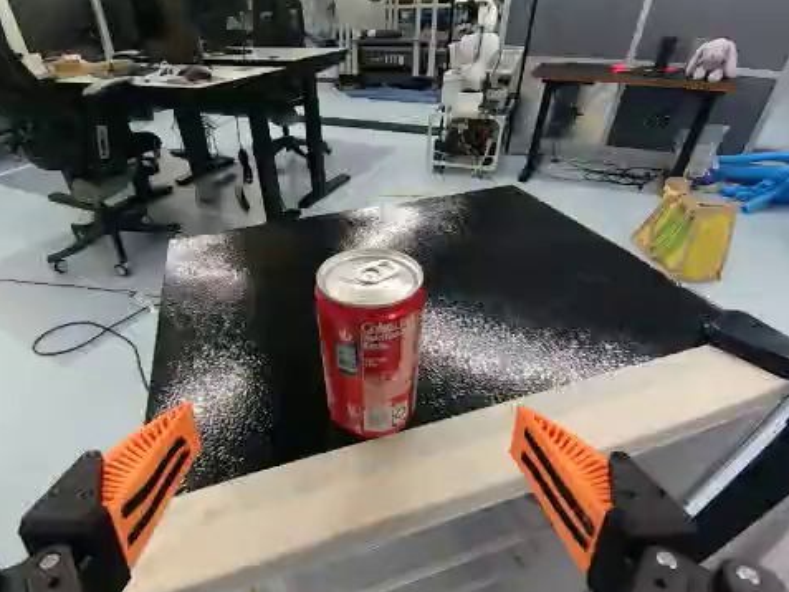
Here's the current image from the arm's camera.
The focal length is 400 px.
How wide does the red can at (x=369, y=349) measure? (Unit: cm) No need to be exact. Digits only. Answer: 5
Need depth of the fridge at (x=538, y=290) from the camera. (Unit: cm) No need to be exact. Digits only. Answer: 36
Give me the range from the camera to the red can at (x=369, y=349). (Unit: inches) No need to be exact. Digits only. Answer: 8
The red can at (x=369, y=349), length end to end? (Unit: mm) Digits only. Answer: 113
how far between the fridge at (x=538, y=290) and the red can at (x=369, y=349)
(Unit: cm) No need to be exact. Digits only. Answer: 24
